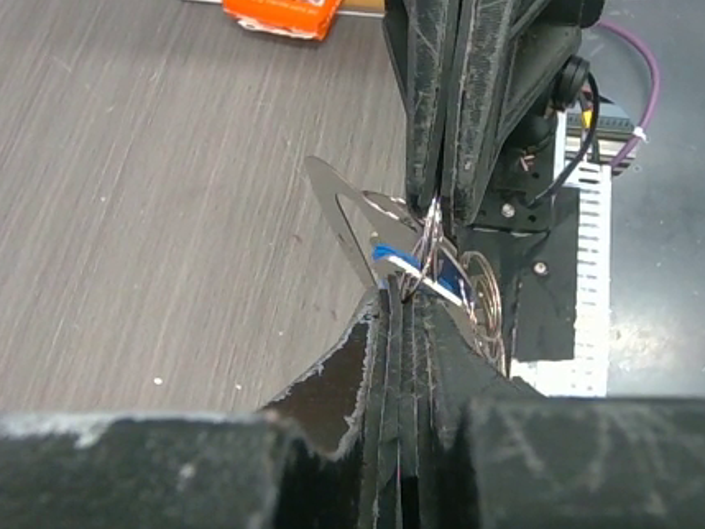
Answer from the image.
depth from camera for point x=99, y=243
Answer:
55.5 centimeters
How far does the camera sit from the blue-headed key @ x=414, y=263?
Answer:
14.0 centimeters
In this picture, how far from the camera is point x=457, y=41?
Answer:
12.0 centimeters
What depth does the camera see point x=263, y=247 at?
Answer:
53.4 centimeters
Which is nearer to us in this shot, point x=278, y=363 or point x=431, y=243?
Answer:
point x=431, y=243
